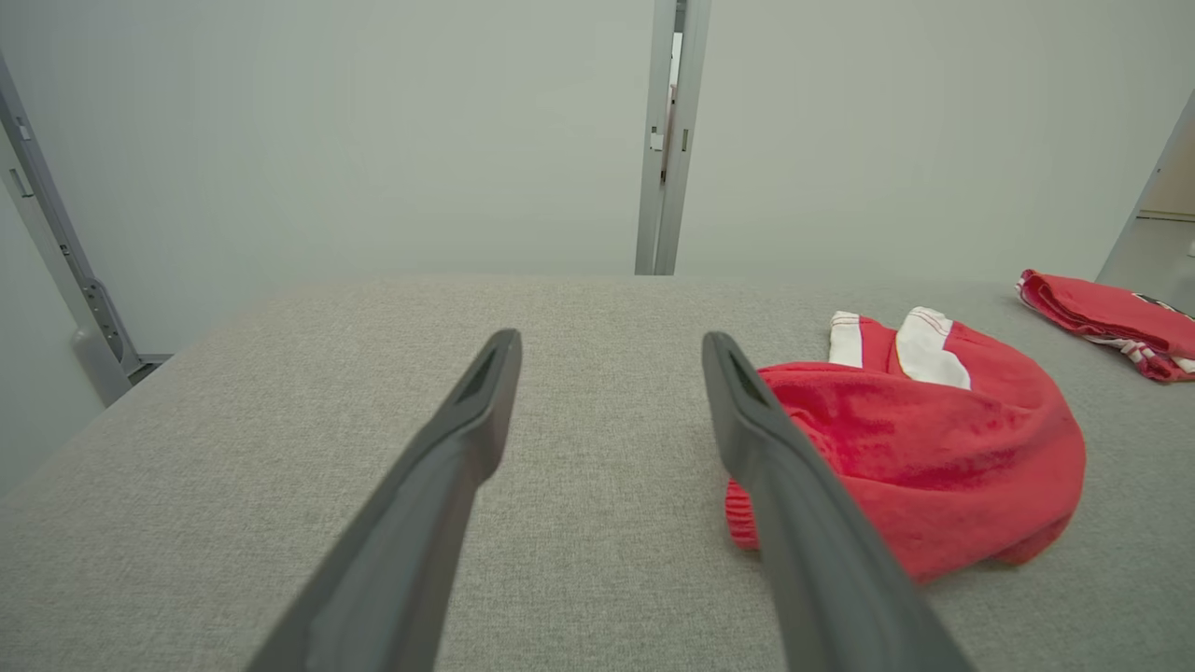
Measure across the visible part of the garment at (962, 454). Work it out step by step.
Actual span ≈ 20.9 cm
Opposite edges: (858, 315), (1037, 553)
Apparent span = √((1037 − 858)² + (553 − 315)²) = 298 px
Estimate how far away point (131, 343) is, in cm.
87.1
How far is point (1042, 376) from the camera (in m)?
0.281
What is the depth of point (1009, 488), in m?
0.214
